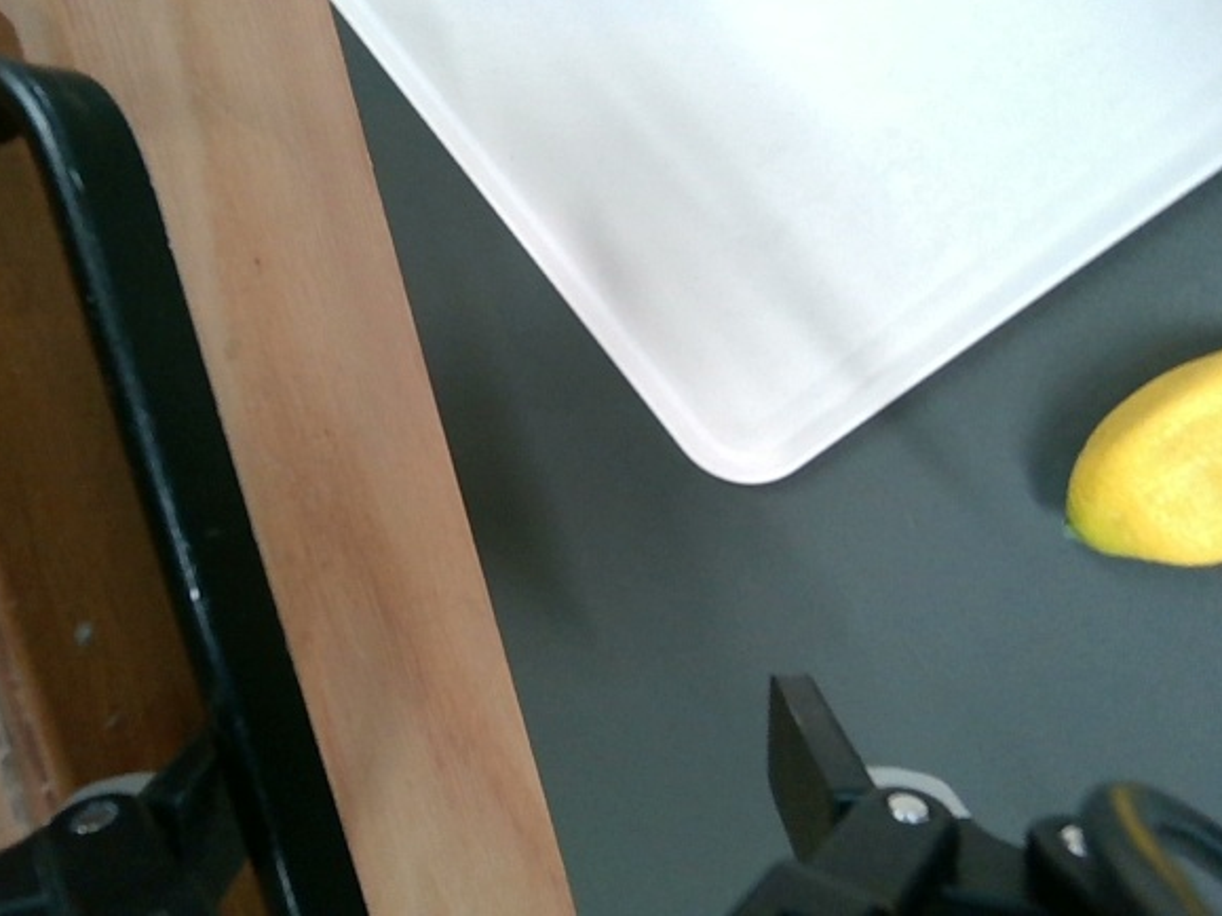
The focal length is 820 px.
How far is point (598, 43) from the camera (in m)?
0.338
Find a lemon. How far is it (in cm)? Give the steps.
Location: (1157, 471)
Edges: (1152, 383), (1152, 560)
Size in the image = 560 − 383 = 177 px
Physical size ≈ 5.7 cm
Depth = focal length × physical size ÷ size in the image = 820 × 5.7 ÷ 177 = 26.4 cm
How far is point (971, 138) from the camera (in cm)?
28.5
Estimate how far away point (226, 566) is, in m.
0.115
